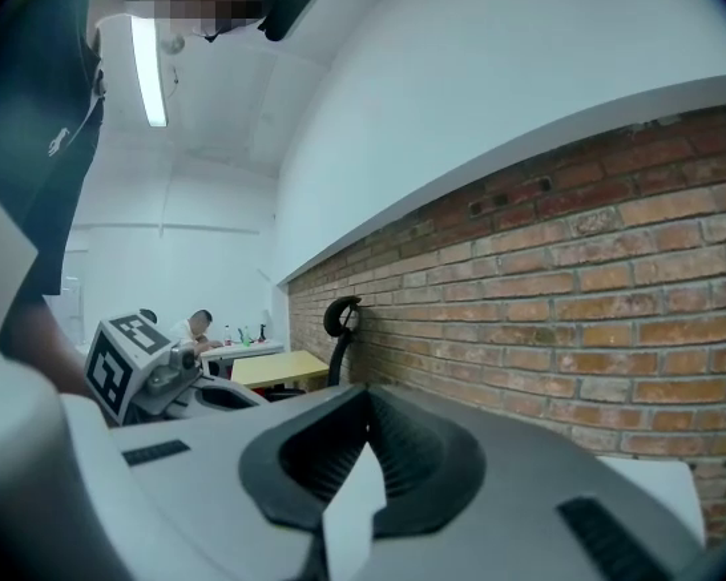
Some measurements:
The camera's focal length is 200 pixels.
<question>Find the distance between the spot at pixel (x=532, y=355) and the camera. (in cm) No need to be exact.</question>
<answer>36 centimeters</answer>
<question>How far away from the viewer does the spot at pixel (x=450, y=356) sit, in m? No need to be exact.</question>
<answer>0.54 meters</answer>
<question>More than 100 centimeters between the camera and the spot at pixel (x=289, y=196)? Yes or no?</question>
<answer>yes</answer>
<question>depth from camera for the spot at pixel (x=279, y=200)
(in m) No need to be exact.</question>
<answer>2.21 meters</answer>
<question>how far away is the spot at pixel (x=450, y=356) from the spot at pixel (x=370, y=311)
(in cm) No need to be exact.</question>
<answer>42 centimeters</answer>
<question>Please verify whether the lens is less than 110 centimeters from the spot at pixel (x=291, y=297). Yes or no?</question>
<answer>no</answer>
